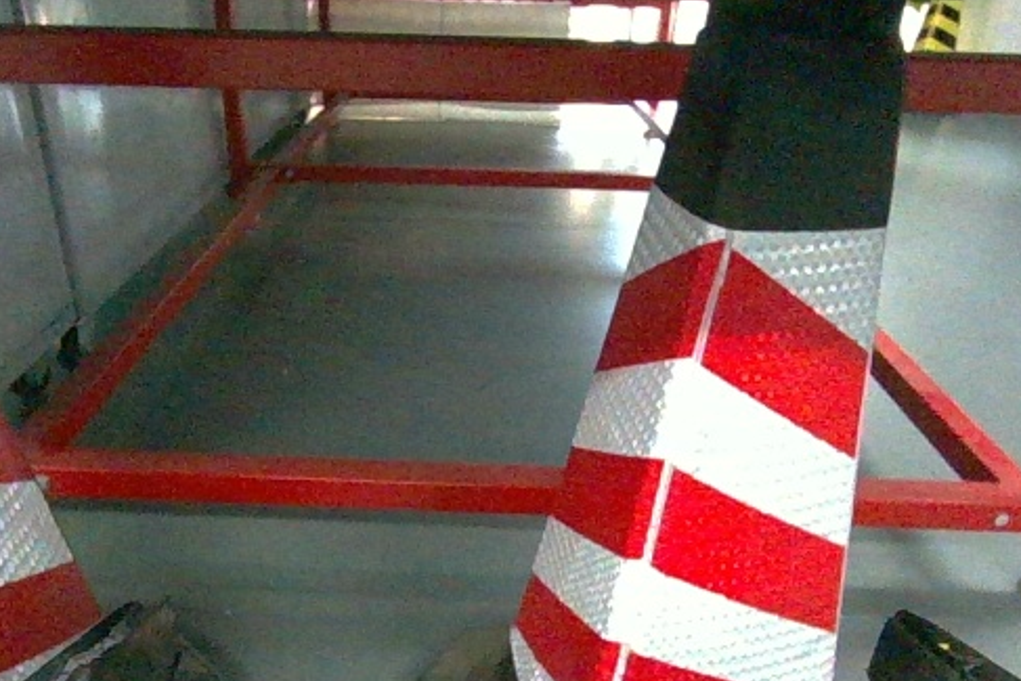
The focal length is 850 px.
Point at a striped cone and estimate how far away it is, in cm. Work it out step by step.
Location: (674, 631)
Endpoints: (600, 358), (862, 390)
Apparent size = sqrt((862 - 600)^2 + (390 - 358)^2) = 264 px
True size ≈ 15.9 cm
Distance = focal length * true size / apparent size = 850 * 15.9 / 264 = 51.2 cm
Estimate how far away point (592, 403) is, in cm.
58.8
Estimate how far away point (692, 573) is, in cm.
52.2
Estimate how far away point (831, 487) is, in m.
0.513
